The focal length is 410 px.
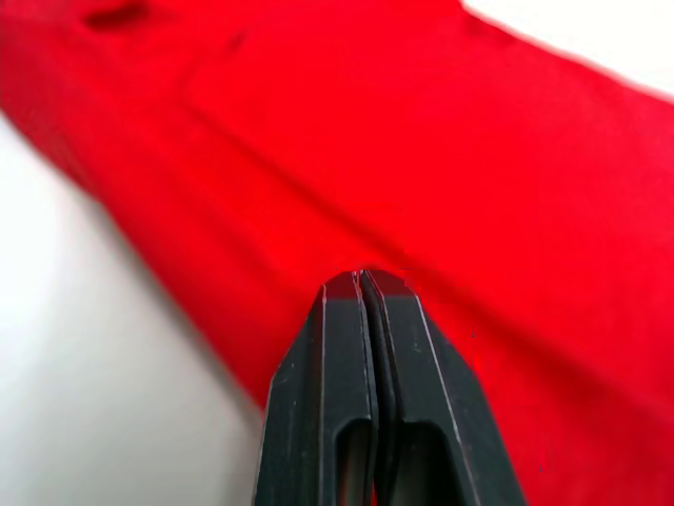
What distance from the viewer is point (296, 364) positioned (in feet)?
0.210

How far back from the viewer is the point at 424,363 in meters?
0.062

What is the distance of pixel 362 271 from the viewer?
0.318 ft

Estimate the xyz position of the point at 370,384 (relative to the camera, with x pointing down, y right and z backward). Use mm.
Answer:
(19, 5, -59)

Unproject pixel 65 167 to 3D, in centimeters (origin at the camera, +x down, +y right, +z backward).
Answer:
(-3.3, -10.7, -16.1)

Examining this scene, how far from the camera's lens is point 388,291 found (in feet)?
0.253

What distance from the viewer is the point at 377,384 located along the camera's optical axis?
61mm

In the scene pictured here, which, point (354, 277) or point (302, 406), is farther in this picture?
point (354, 277)

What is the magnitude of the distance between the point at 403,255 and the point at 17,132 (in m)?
0.171

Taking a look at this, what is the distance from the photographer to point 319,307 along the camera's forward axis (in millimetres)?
74

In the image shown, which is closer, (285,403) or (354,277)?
(285,403)

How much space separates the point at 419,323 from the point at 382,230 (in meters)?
0.061

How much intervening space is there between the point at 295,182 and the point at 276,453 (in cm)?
9.9

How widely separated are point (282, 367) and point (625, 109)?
0.213 metres

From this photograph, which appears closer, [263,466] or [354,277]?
[263,466]

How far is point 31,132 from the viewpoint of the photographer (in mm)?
165

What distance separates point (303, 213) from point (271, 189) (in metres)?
0.017

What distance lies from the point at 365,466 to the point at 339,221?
0.264 feet

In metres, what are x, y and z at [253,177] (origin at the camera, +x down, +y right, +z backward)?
(-0.025, -0.029, -0.143)

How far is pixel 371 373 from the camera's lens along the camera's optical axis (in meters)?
0.061

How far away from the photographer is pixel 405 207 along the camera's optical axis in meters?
0.132
